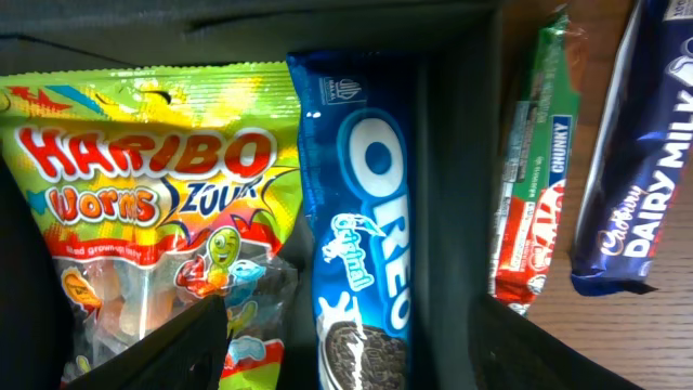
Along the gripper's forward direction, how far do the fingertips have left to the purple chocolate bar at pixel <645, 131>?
Roughly 7.3 centimeters
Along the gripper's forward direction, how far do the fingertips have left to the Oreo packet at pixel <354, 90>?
Roughly 6.1 centimeters
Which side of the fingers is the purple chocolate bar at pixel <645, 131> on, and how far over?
Right: 12.7 centimeters
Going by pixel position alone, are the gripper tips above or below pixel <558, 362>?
Above
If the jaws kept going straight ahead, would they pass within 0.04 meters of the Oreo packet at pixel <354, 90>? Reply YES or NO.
NO
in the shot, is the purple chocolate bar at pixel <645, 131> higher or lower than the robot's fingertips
Higher
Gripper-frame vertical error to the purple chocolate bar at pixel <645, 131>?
Up: 3.4 centimeters
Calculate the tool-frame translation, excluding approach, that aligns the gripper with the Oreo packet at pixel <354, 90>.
Right: 0.4 centimeters / up: 5.2 centimeters
